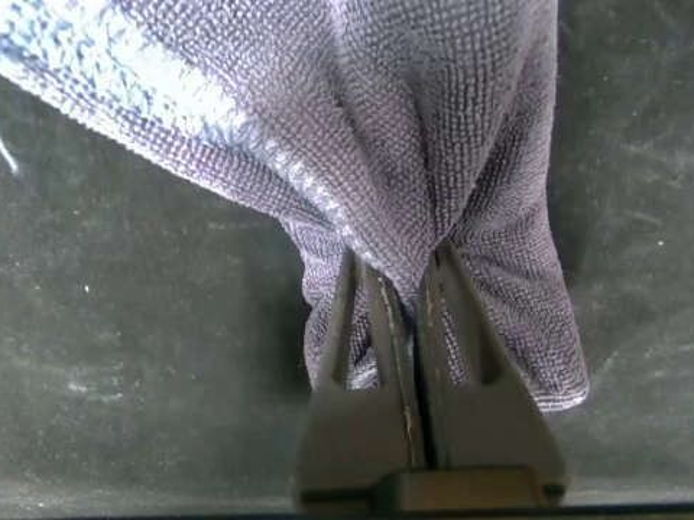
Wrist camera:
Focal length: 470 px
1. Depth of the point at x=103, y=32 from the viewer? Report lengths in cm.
Roughly 9.0 centimetres
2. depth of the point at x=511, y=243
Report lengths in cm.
Roughly 13.1 centimetres
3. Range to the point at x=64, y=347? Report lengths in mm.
Roughly 137 millimetres
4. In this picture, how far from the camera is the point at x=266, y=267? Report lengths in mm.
Roughly 128 millimetres
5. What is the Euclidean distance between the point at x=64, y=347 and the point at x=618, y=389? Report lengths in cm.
Roughly 19.5 centimetres
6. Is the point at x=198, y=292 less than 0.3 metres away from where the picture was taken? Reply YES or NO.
YES
